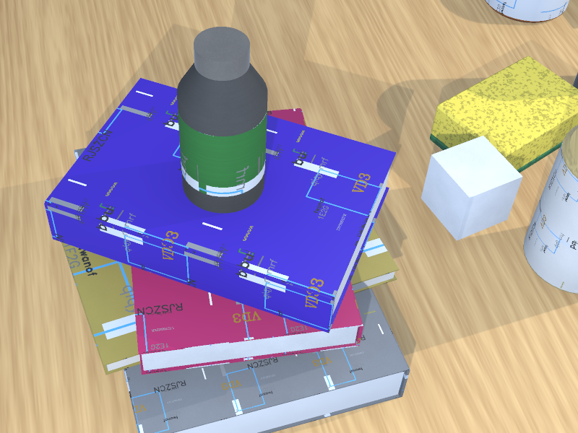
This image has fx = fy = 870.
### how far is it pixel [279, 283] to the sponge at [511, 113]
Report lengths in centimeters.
29.8 cm.

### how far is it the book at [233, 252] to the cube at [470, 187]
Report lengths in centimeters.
20.8 cm.

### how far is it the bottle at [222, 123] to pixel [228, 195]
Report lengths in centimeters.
5.8 cm.

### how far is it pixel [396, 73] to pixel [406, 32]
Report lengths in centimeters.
6.3 cm.

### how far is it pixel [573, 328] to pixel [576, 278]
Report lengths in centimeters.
3.5 cm.

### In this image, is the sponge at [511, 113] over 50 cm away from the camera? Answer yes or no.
Yes.

